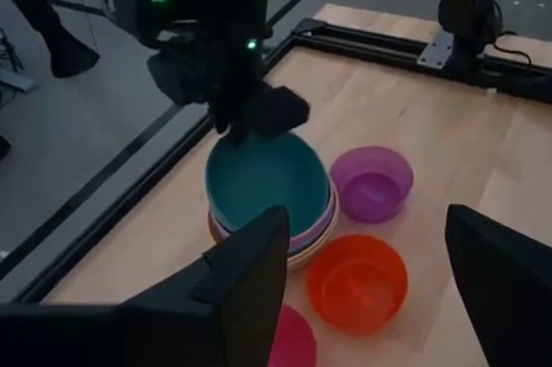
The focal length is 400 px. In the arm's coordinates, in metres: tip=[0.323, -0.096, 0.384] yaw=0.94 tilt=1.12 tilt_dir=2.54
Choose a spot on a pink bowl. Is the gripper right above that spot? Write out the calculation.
Pink bowl: pixel (295, 349)
Spot straight below the gripper: below the picture
Offset right in the picture ≈ -0.075 m
Offset up in the picture ≈ 0.094 m
Picture right, in the arm's axes = (cos(yaw), sin(yaw)) = (cos(0.94), sin(0.94)) = (0.590, 0.808)
Picture up, in the arm's axes = (-sin(yaw), cos(yaw)) = (-0.808, 0.590)
Move = offset right * picture right + offset up * picture up = -0.075 * (0.590, 0.808) + 0.094 * (-0.808, 0.590) = (-0.120, -0.005) m
Goal = tip + move = (0.323, -0.096) + (-0.120, -0.005) = (0.203, -0.101) m
Distance to move = sqrt((-0.120)^2 + (-0.005)^2) = 0.120 m
Lined up (within 0.02 m)? 0.120 >= 0.02, so no
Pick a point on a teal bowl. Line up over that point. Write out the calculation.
Teal bowl: pixel (266, 173)
Spot straight below the gripper: below the picture
Offset right in the picture ≈ -0.111 m
Offset up in the picture ≈ 0.271 m
Picture right, in the arm's axes = (cos(yaw), sin(yaw)) = (cos(0.94), sin(0.94)) = (0.590, 0.808)
Picture up, in the arm's axes = (-sin(yaw), cos(yaw)) = (-0.808, 0.590)
Move = offset right * picture right + offset up * picture up = -0.111 * (0.590, 0.808) + 0.271 * (-0.808, 0.590) = (-0.284, 0.070) m
Goal = tip + move = (0.323, -0.096) + (-0.284, 0.070) = (0.039, -0.026) m
Distance to move = sqrt((-0.284)^2 + 0.070^2) = 0.292 m
Lined up before the move (within 0.02 m)? 0.292 >= 0.02, so no
